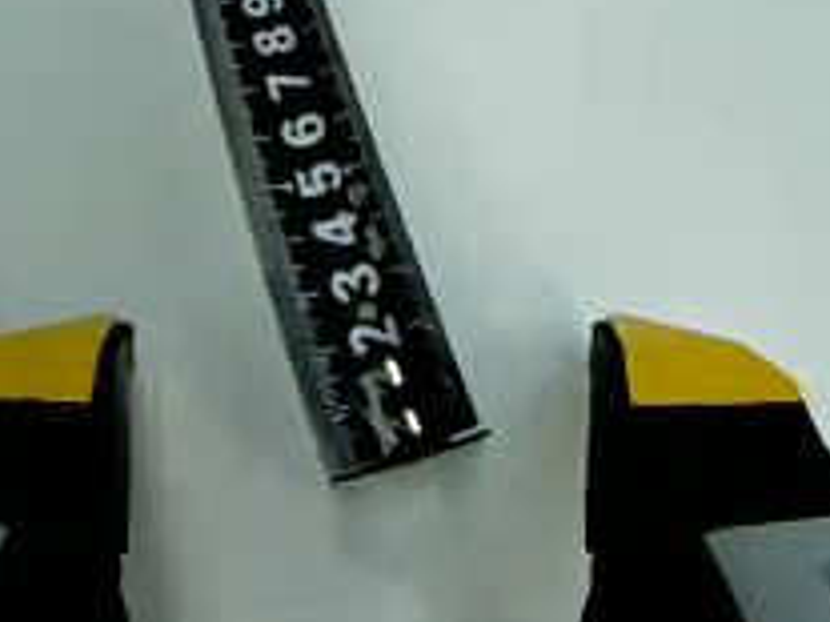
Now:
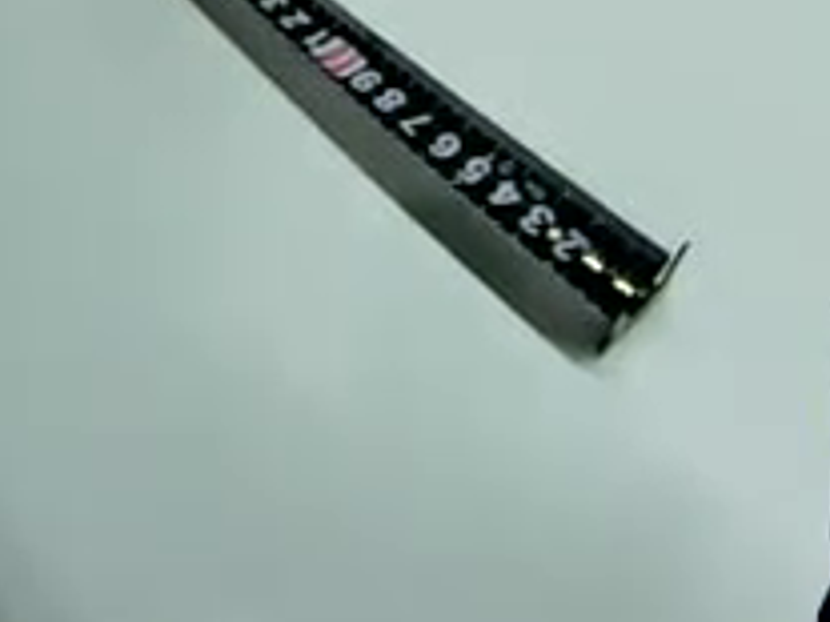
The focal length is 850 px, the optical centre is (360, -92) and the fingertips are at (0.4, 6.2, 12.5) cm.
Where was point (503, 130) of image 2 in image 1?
[373, 138]
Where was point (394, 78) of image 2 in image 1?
[295, 11]
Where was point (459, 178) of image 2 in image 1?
[292, 184]
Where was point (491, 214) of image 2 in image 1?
[299, 253]
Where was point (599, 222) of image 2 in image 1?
[422, 325]
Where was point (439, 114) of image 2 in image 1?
[319, 83]
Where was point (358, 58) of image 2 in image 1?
out of view
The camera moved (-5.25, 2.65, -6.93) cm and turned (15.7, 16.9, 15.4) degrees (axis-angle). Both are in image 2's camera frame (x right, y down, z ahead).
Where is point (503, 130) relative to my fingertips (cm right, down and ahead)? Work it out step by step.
Same point in image 1: (373, 138)
Lens distortion: small
Corrected for the turn = (373, 138) rotated by (-15.7, -16.9, -15.4) degrees = (210, 449)
Shift in y = 449 - 130 = 319 px
Pixels from centre = 449 - (-92) = 541 px
Depth = (focal length * move down - pixels from centre * move ahead) / shift = (850 * 2.65 - 541 * (-6.93)) / 319 = (2252.5 - (-3749.13)) / 319 = 6001.63 / 319 = 18.8 cm
Right of the camera ≈ 3.3 cm
Down from the camera ≈ 5.1 cm
Offset = (right, down, depth) - fingertips = (3.3, 5.1, 18.8) - (0.4, 6.2, 12.5) = (2.9, -1.1, 6.3) cm
Between the fingers? no
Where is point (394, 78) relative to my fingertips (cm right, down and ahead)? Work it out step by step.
Same point in image 1: (295, 11)
Lens distortion: small
Corrected for the turn = (295, 11) rotated by (-15.7, -16.9, -15.4) degrees = (84, 330)
Shift in x = 84 - 394 = -310 px
Pixels from centre = 84 - 360 = -276 px
Depth = (focal length * move right - pixels from centre * move ahead) / shift = (850 * (-5.25) - (-276) * (-6.93)) / (-310) = (-4462.5 - 1912.68) / (-310) = -6375.18 / (-310) = 20.6 cm
Right of the camera = (x - centre x) * depth / focal length = (394 - 360) * 20.6 / 850 = 0.8 cm
Down from the camera = (y - centre y) * depth / focal length = (78 - (-92)) * 20.6 / 850 = 4.1 cm
Offset = (right, down, depth) - fingertips = (0.8, 4.1, 20.6) - (0.4, 6.2, 12.5) = (0.4, -2.1, 8.1) cm
Between the fingers? no
